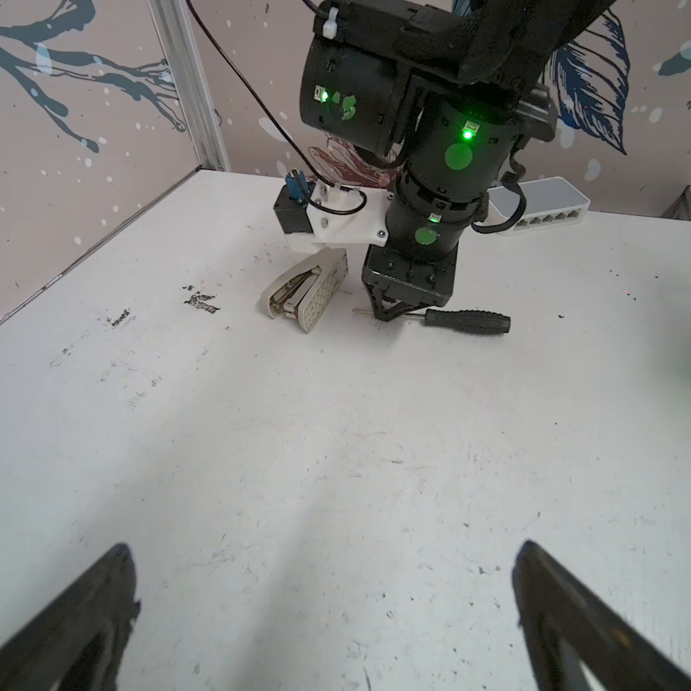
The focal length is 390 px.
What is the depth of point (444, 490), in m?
0.269
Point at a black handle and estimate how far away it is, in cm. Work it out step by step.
Position in the image: (470, 320)
Edges: (425, 320), (509, 323)
Size in the image = √((509 - 425)² + (323 - 320)²) = 84 px
Actual size ≈ 7.3 cm
Distance from the camera = focal length · actual size / size in the image = 390 · 7.3 / 84 = 33.9 cm
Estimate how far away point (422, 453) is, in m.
0.289
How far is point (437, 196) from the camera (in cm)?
24.9
